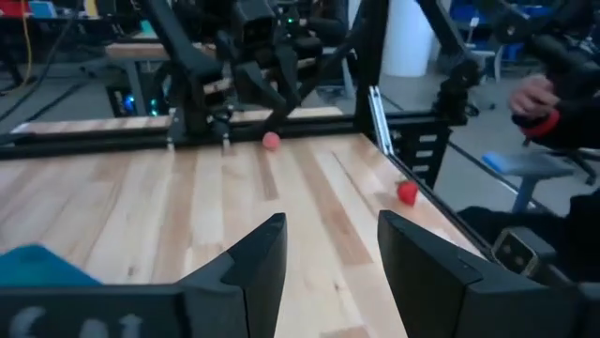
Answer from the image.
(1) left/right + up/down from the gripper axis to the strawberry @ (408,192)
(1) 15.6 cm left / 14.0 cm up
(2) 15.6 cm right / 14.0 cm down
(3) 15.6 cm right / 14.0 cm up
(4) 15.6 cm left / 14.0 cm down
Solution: (2) 15.6 cm right / 14.0 cm down
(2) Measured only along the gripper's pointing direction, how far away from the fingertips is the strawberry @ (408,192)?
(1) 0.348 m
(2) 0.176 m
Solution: (1) 0.348 m
